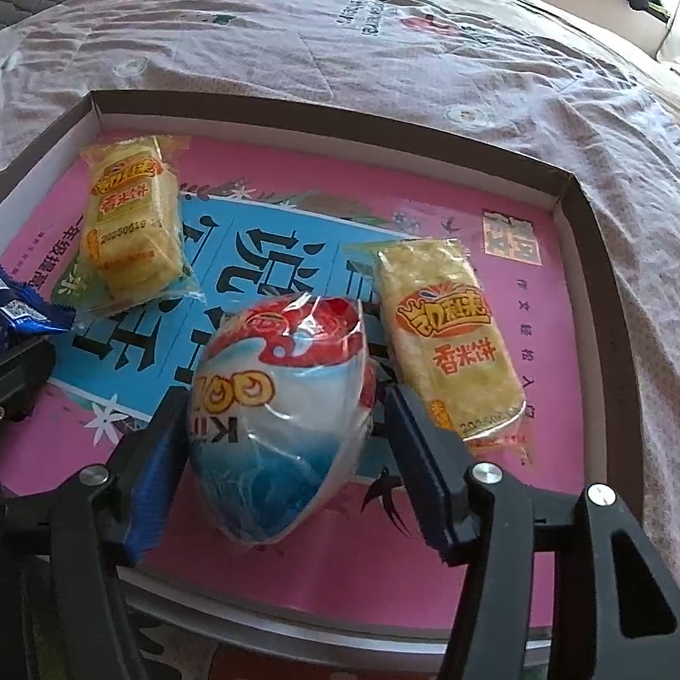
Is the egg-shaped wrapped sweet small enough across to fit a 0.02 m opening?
Nope.
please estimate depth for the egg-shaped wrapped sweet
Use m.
0.087 m.
